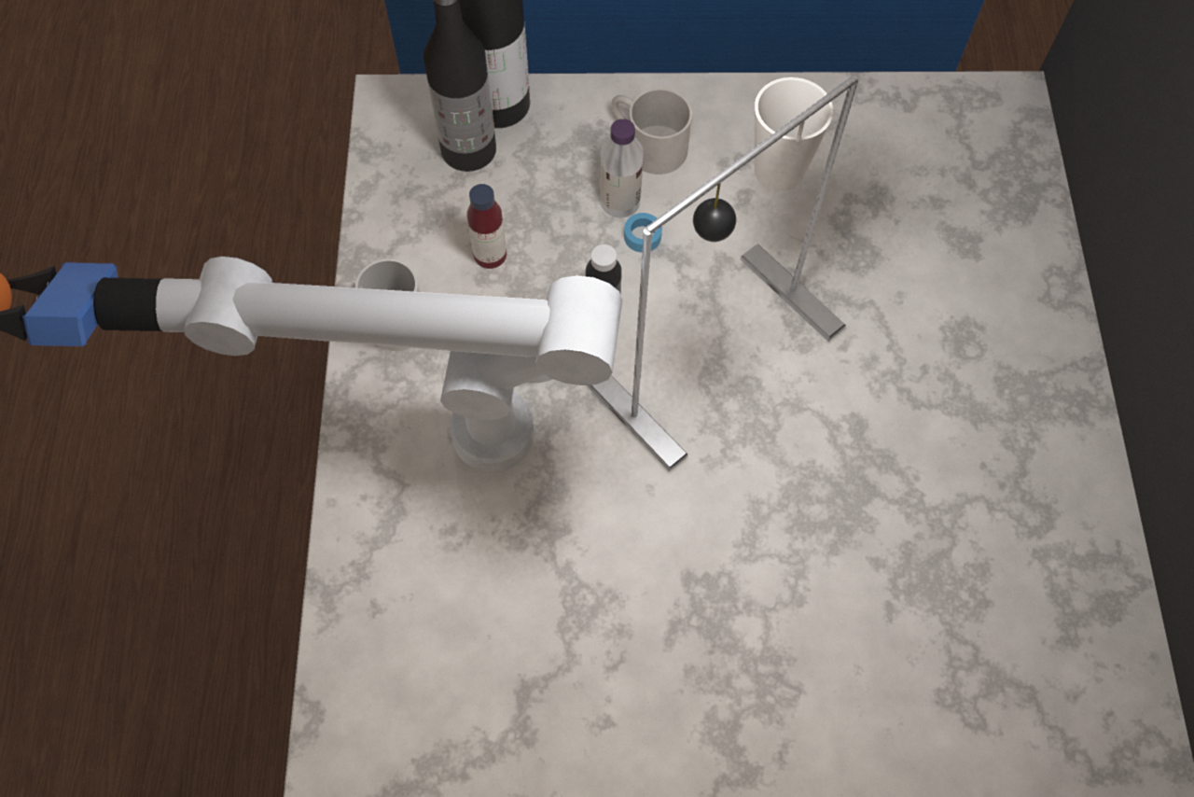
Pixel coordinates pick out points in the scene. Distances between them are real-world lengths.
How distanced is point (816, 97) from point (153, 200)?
71.36 inches

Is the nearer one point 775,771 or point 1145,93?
point 775,771

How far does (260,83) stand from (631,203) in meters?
1.49

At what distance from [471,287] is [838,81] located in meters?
0.60

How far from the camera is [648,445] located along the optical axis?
1424 millimetres

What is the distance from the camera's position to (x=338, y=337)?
1.25 m

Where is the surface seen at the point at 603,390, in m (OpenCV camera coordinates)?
(0.007, -0.010, 1.455)

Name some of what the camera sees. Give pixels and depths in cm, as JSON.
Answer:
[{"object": "bottle", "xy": [486, 228], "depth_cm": 145.9}, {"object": "ball", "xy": [715, 220], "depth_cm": 114.8}]

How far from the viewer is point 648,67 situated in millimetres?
2137

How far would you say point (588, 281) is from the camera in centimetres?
116.0

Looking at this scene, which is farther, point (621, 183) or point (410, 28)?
point (410, 28)

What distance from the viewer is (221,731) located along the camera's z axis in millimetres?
2092

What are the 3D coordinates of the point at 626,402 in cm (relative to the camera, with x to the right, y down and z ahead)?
(3.6, 0.5, 144.8)

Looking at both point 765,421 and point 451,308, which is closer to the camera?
point 451,308

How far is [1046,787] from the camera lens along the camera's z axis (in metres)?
1.27

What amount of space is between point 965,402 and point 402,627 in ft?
2.39

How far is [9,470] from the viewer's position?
7.555ft

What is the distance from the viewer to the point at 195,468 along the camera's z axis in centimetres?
230.6
